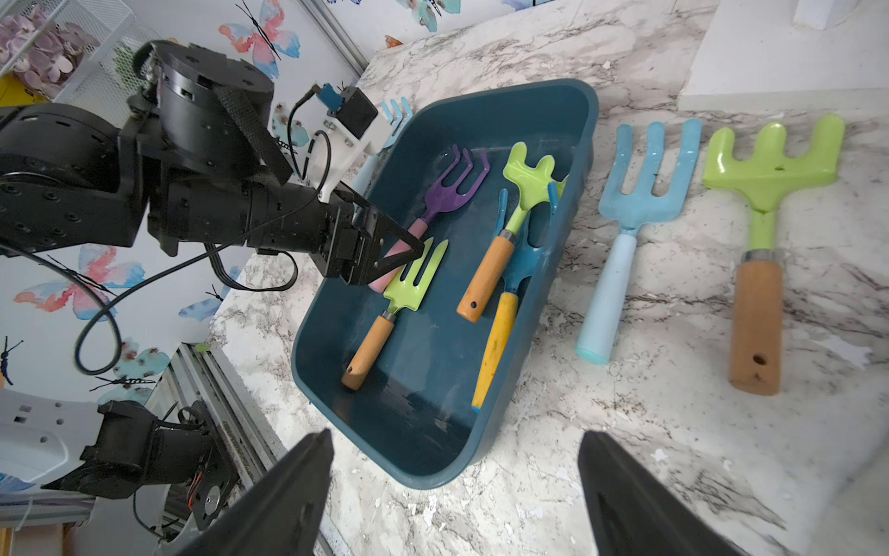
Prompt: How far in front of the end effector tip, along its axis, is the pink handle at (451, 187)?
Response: Counting only the direction the gripper points, the pink handle at (451, 187) is ahead of the jaw tips by 13.2 in.

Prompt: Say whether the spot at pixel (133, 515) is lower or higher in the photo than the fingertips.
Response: The spot at pixel (133, 515) is lower in the photo.

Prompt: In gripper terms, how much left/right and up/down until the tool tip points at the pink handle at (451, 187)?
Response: In its own frame, the gripper should go toward the pink handle at (451, 187) by 0.1 in to the right and 0.2 in up.

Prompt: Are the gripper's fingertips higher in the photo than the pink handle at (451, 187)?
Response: No.

